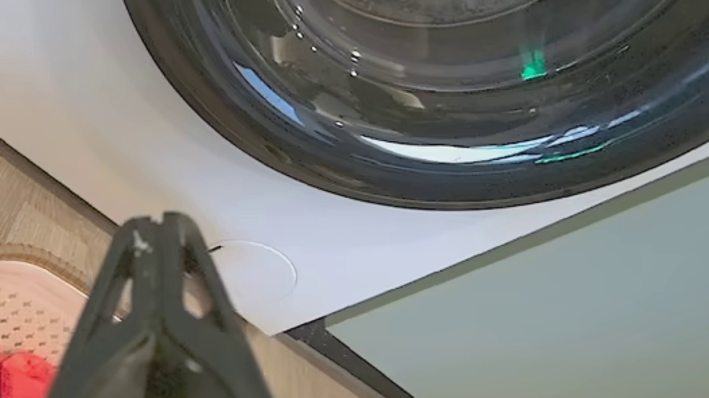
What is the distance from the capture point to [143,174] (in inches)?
24.15

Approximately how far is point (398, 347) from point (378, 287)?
0.142 meters

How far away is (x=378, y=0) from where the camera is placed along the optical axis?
50.9 centimetres

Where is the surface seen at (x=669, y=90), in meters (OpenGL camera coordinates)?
(0.212, 0.077, -0.521)

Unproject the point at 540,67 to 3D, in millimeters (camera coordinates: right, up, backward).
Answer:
(132, 98, -533)

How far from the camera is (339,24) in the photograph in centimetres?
50.7

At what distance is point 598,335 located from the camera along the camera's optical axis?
819 millimetres

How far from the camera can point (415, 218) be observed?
0.652 meters

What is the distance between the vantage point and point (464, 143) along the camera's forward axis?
0.550 meters

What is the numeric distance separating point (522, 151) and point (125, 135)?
33.0 centimetres

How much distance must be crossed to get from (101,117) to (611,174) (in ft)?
1.353

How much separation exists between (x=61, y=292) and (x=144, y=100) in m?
0.187

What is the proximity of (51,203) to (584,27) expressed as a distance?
1.638ft

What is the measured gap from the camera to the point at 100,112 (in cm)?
55.7

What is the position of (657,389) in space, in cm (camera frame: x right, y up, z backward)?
(34.7, -22.3, -91.0)

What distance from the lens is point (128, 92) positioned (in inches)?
21.29

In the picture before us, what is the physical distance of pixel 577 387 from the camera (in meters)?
0.904

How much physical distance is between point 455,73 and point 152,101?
24.5 cm
